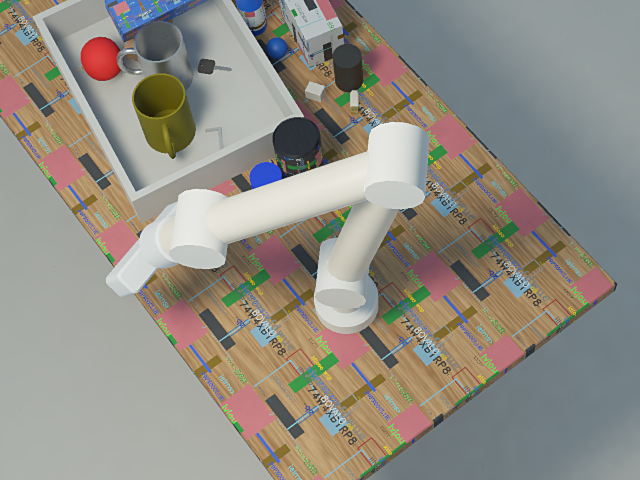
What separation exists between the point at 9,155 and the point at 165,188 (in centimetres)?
95.3

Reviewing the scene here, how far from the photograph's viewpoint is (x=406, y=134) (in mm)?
1579

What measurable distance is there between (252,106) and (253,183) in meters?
0.191

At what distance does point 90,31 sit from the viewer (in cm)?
226.2

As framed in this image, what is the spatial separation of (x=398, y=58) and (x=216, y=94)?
0.308 meters

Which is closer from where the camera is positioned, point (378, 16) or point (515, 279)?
point (515, 279)

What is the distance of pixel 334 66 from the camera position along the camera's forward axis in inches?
83.92

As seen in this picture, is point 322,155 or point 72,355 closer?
point 322,155

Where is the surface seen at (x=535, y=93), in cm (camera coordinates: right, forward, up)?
(46.7, 286.4, 31.7)

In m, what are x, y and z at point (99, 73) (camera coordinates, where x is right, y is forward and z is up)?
(-0.362, 2.167, 0.273)

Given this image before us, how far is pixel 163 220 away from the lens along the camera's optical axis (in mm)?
1774

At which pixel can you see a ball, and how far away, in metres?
(276,48), 2.186 metres

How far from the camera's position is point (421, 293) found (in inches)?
79.25

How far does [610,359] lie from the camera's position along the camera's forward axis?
259.1 cm

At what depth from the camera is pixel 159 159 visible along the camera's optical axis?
7.031 ft

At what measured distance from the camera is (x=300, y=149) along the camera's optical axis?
79.13 inches

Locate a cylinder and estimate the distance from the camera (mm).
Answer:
(348, 67), 2113 mm

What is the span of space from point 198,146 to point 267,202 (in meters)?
0.530

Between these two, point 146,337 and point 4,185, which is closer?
point 146,337
